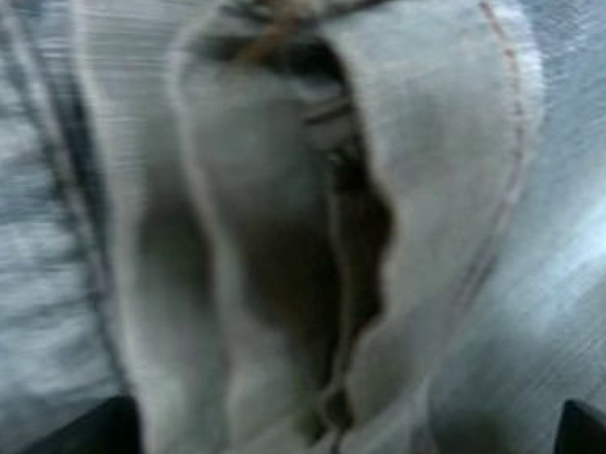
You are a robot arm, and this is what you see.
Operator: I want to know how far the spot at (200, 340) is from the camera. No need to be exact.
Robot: 86 millimeters
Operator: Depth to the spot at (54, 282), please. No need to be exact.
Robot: 73 millimeters
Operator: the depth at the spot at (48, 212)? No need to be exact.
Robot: 70 millimeters
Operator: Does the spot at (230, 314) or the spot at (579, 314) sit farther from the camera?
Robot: the spot at (579, 314)
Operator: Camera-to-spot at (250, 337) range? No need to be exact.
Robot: 88 millimeters
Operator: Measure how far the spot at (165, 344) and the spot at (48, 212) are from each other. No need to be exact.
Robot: 27 millimeters
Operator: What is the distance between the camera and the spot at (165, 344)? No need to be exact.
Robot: 84 millimeters
